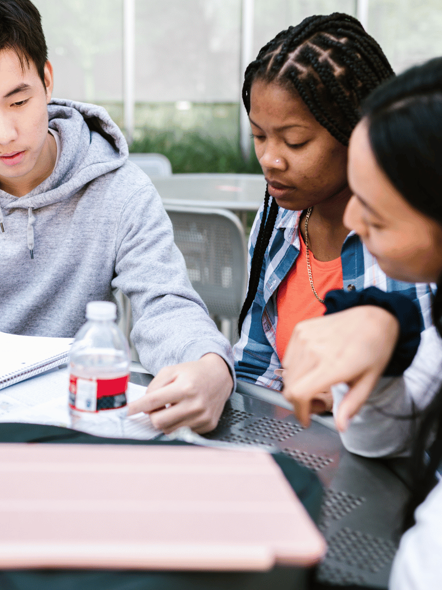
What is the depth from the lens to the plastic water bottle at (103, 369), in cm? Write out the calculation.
Edge pixels: (104, 301), (94, 434)
Real size across the line of sight ≈ 17.7 cm
Size in pixels = √((104 − 94)² + (434 − 301)²) = 133 px
Focal length ≈ 710 px
Distance from the camera = focal length × real size ÷ size in pixels = 710 × 17.7 ÷ 133 = 94.5 cm
